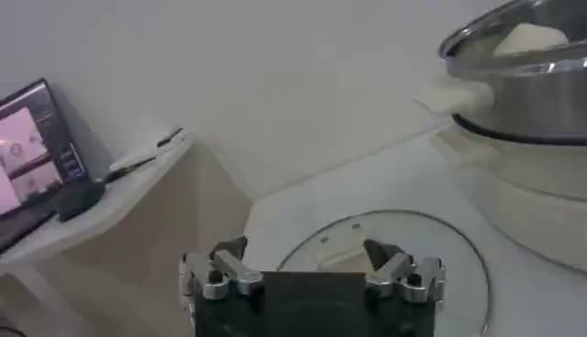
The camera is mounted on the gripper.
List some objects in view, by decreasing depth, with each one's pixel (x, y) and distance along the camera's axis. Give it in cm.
black laptop: [38, 156]; 66.4 cm
glass pot lid: [466, 310]; 30.2 cm
white electric steamer pot: [514, 92]; 23.9 cm

